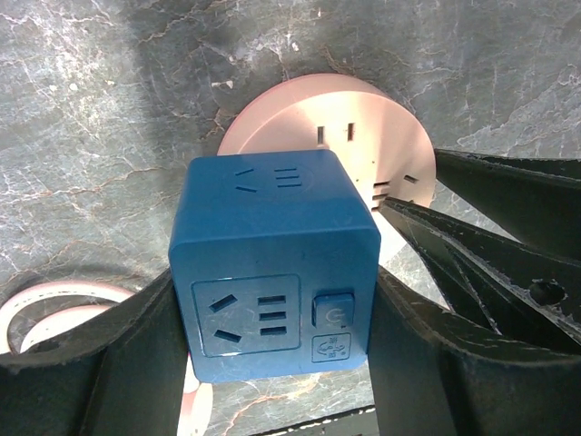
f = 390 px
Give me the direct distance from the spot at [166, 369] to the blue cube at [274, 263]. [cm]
Roughly 4.0 centimetres in a straight line.
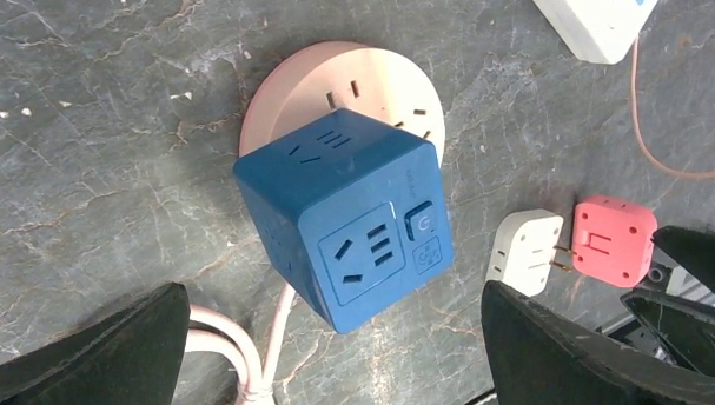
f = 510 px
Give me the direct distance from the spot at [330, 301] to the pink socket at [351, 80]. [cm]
Roughly 9.8 centimetres in a straight line.
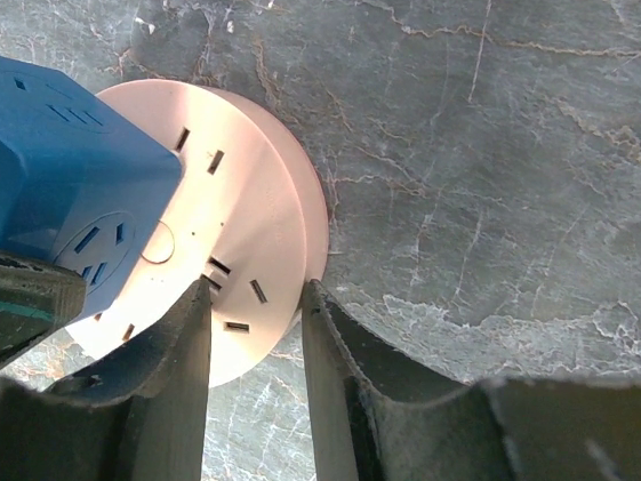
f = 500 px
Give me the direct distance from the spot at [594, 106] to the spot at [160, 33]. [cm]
Roughly 14.0 centimetres in a straight line.
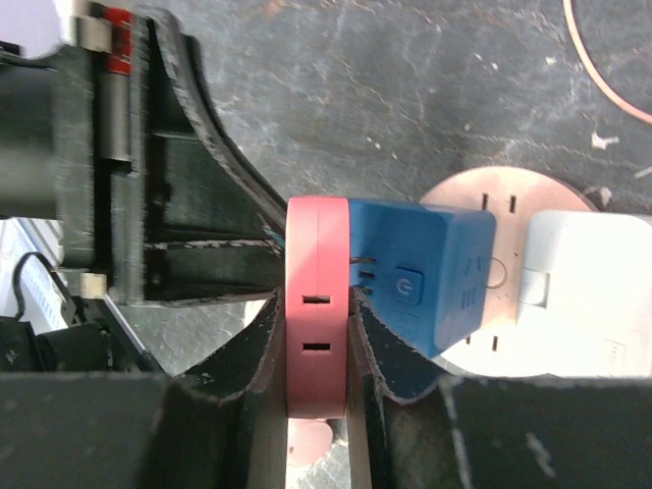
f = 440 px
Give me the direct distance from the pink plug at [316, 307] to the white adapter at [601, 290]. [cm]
Roughly 11.0 centimetres in a straight line.
